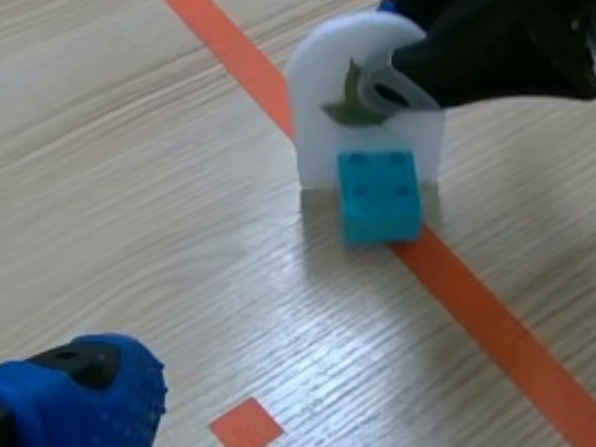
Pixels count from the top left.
teleop here, will the light blue toy brick located at <379, 192> fit between the pads at 0.7 inches open? Answer yes or no.
=> no
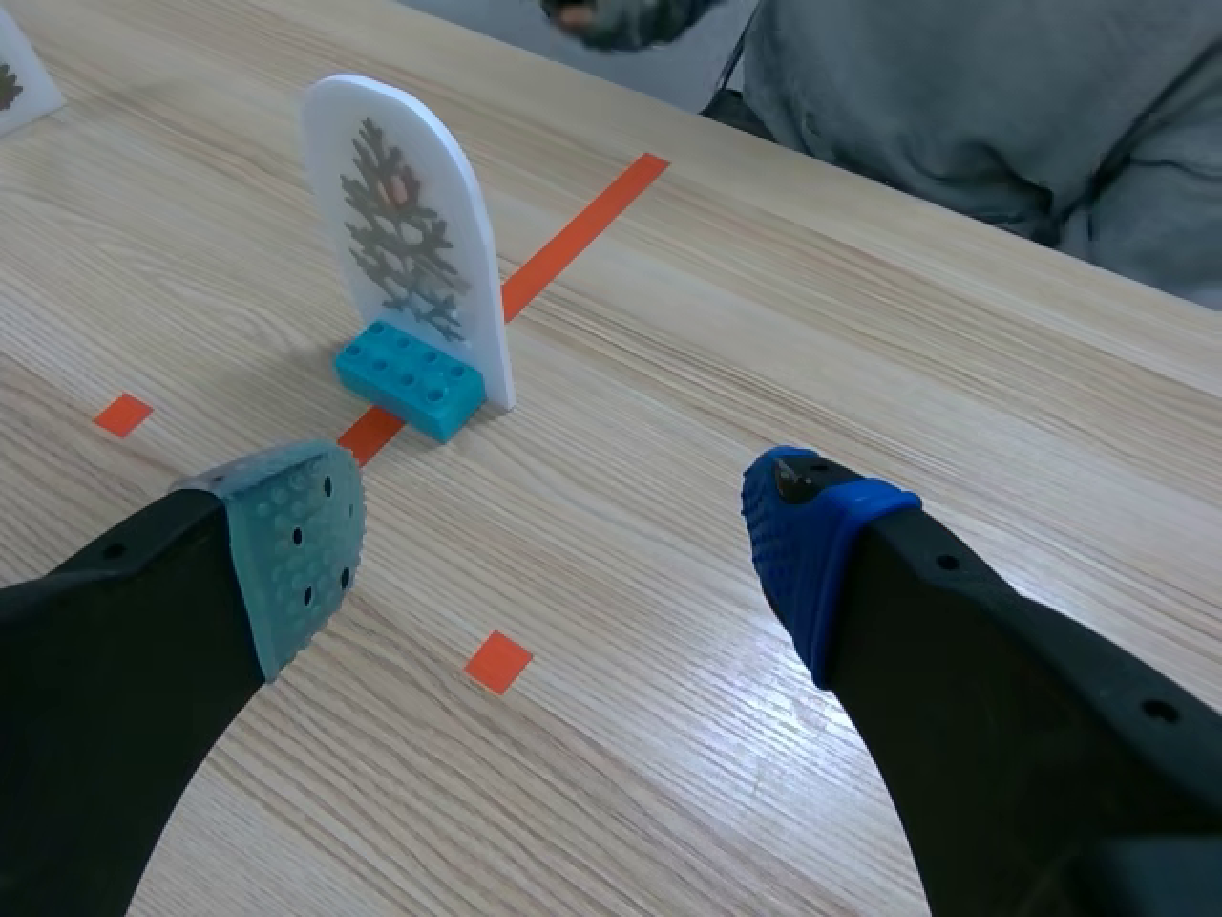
teleop here, will the small blue brick located at <401, 373> fit between the pads at 4 inches open? Answer yes or no.
=> yes
